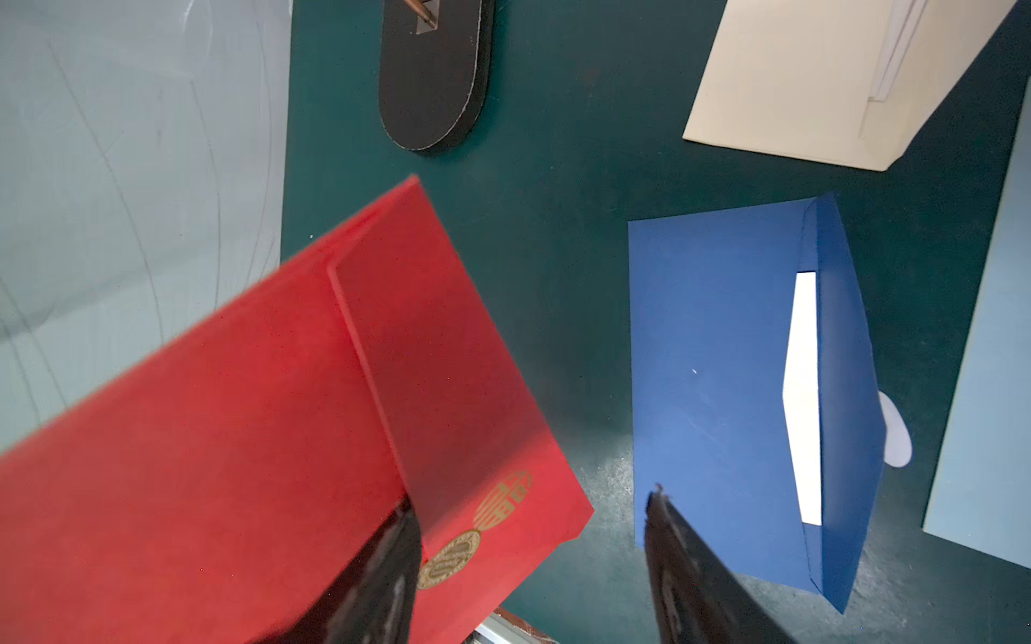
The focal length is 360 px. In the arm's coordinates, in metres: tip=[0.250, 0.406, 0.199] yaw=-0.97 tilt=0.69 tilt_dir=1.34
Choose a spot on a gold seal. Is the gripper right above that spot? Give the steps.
Gold seal: pixel (456, 553)
Spot straight below the gripper: (651, 399)
Gap right in the picture ≈ -0.036 m
Gap up in the picture ≈ -0.026 m
Picture right, in the arm's axes = (cos(yaw), sin(yaw)) = (cos(-0.97), sin(-0.97)) = (0.565, -0.825)
Picture up, in the arm's axes = (-sin(yaw), cos(yaw)) = (0.825, 0.565)
Move = gap right * picture right + gap up * picture up = -0.036 * (0.565, -0.825) + (-0.026) * (0.825, 0.565) = (-0.042, 0.015) m
New position = tip + move = (0.250, 0.406) + (-0.042, 0.015) = (0.208, 0.421) m
Distance to move = sqrt((-0.042)^2 + 0.015^2) = 0.045 m
Lined up (within 0.02 m)? 0.045 >= 0.02, so no
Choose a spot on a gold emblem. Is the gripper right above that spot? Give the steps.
Gold emblem: pixel (492, 513)
Spot straight below the gripper: (651, 399)
Gap right in the picture ≈ -0.026 m
Gap up in the picture ≈ -0.013 m
Picture right, in the arm's axes = (cos(yaw), sin(yaw)) = (cos(-0.97), sin(-0.97)) = (0.565, -0.825)
Picture up, in the arm's axes = (-sin(yaw), cos(yaw)) = (0.825, 0.565)
Move = gap right * picture right + gap up * picture up = -0.026 * (0.565, -0.825) + (-0.013) * (0.825, 0.565) = (-0.025, 0.014) m
New position = tip + move = (0.250, 0.406) + (-0.025, 0.014) = (0.225, 0.420) m
Distance to move = sqrt((-0.025)^2 + 0.014^2) = 0.029 m
Lined up (within 0.02 m)? 0.029 >= 0.02, so no
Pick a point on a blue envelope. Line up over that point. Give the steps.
Blue envelope: pixel (725, 269)
Spot straight below the gripper: (651, 399)
Gap right in the picture ≈ 0.046 m
Gap up in the picture ≈ 0.083 m
Picture right, in the arm's axes = (cos(yaw), sin(yaw)) = (cos(-0.97), sin(-0.97)) = (0.565, -0.825)
Picture up, in the arm's axes = (-sin(yaw), cos(yaw)) = (0.825, 0.565)
Move = gap right * picture right + gap up * picture up = 0.046 * (0.565, -0.825) + 0.083 * (0.825, 0.565) = (0.094, 0.009) m
New position = tip + move = (0.250, 0.406) + (0.094, 0.009) = (0.344, 0.415) m
Distance to move = sqrt(0.094^2 + 0.009^2) = 0.094 m
Lined up already (within 0.02 m)? 0.094 >= 0.02, so no
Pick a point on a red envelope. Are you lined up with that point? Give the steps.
Red envelope: pixel (195, 499)
Spot straight below the gripper: (651, 399)
Gap right in the picture ≈ -0.035 m
Gap up in the picture ≈ 0.019 m (as if seen from straight overhead; perspective puts the point's pixel below the landing spot)
Picture right, in the arm's axes = (cos(yaw), sin(yaw)) = (cos(-0.97), sin(-0.97)) = (0.565, -0.825)
Picture up, in the arm's axes = (-sin(yaw), cos(yaw)) = (0.825, 0.565)
Move = gap right * picture right + gap up * picture up = -0.035 * (0.565, -0.825) + 0.019 * (0.825, 0.565) = (-0.004, 0.040) m
New position = tip + move = (0.250, 0.406) + (-0.004, 0.040) = (0.246, 0.446) m
Distance to move = sqrt((-0.004)^2 + 0.040^2) = 0.040 m
Lined up (within 0.02 m)? 0.040 >= 0.02, so no
